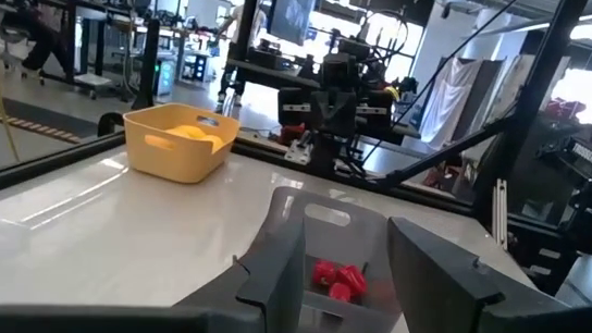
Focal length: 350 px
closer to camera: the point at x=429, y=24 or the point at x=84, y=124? point at x=84, y=124
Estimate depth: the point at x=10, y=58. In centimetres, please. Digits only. 419
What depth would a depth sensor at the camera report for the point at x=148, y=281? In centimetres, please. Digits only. 34
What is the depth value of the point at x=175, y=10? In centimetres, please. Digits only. 407
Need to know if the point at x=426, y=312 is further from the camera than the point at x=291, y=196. No.
